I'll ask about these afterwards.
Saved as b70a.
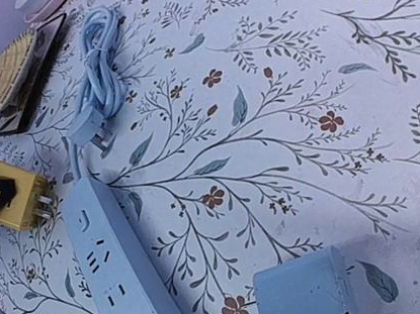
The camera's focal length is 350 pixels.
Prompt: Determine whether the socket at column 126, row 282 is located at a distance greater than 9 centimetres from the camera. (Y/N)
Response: Y.

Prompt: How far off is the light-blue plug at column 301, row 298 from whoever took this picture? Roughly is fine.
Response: 14 centimetres.

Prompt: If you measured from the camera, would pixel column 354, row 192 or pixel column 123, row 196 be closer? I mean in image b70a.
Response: Pixel column 354, row 192.

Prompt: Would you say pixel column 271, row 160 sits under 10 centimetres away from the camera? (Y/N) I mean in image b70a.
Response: N.

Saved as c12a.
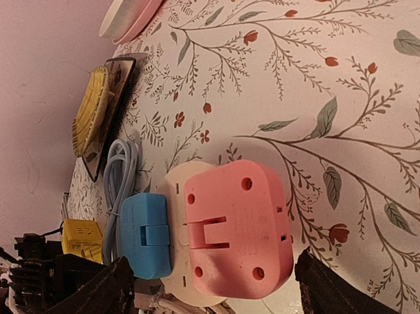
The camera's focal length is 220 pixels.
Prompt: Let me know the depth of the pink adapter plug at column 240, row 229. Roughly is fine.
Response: 10 centimetres.

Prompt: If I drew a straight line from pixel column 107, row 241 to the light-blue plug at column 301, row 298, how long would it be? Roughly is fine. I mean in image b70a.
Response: 14 centimetres.

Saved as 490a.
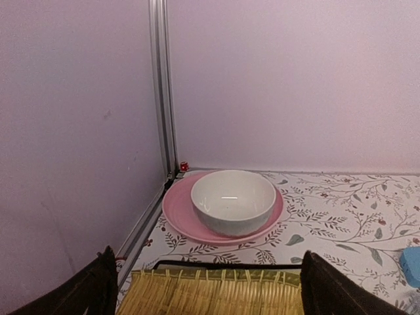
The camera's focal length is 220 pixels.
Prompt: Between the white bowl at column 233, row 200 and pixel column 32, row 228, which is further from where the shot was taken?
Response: The white bowl at column 233, row 200.

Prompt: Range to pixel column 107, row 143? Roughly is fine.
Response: 31 centimetres.

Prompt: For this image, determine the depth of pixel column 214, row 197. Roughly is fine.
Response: 33 centimetres.

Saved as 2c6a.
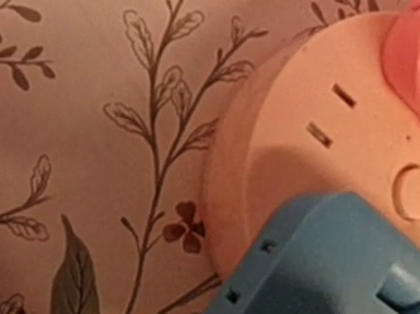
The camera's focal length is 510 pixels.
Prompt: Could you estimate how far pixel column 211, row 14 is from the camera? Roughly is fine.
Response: 15 centimetres.

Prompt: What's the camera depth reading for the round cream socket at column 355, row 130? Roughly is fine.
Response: 12 centimetres.

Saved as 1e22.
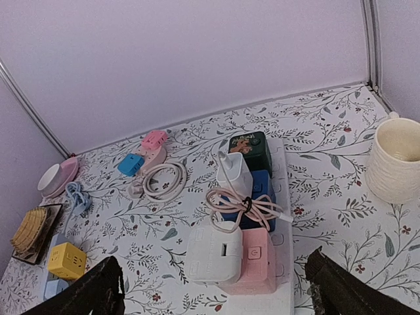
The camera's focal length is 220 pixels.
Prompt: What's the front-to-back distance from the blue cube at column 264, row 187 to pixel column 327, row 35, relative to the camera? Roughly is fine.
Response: 16 centimetres.

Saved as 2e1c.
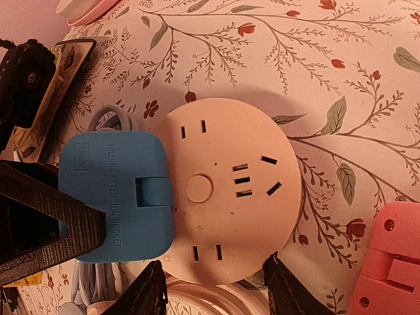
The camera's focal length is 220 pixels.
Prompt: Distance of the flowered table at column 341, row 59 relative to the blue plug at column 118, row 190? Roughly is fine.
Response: 16 centimetres.

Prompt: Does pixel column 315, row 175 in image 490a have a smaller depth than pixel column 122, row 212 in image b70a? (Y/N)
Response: N.

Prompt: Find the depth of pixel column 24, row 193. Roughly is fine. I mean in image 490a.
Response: 17 centimetres.

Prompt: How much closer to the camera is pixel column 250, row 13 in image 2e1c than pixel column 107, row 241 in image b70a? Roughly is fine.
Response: 6 centimetres.

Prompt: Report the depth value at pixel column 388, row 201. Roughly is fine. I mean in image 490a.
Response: 34 centimetres.

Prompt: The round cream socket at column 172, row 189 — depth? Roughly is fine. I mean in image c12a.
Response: 16 centimetres.

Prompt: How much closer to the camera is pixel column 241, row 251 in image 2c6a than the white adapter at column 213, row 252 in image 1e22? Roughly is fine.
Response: 8 centimetres.

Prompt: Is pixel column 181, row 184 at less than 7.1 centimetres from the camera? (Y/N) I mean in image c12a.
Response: N.

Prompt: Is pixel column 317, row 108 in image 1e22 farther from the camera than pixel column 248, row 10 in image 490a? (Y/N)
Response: Y.

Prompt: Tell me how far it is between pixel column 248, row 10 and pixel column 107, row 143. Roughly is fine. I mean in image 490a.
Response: 37 centimetres.

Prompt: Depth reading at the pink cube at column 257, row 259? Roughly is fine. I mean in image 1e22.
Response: 20 centimetres.

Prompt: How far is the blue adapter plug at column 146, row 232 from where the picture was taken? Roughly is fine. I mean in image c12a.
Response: 15 centimetres.

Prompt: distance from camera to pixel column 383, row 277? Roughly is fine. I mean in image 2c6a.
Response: 11 centimetres.

